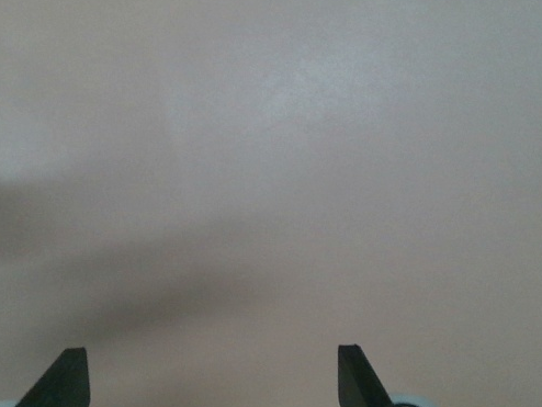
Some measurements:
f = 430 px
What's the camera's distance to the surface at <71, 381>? 138 millimetres
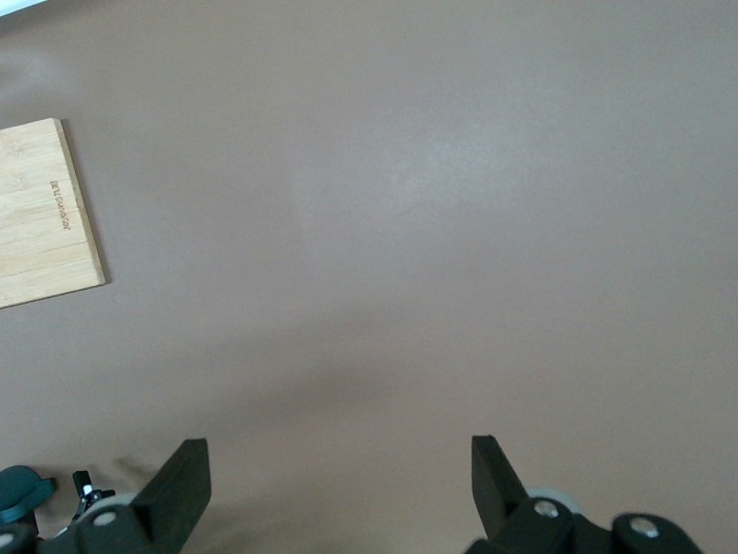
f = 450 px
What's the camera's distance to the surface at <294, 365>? 649 millimetres
